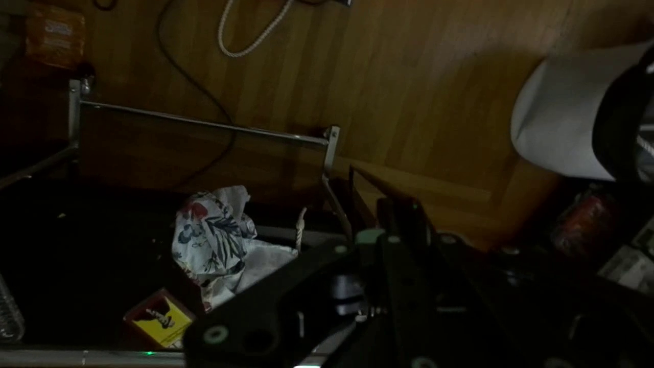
Quick one: depth of the yellow-faced box? No need to be exact. Use a full sentence. -> The depth of the yellow-faced box is 34 inches.
Does the photo show a black worktop? -> Yes
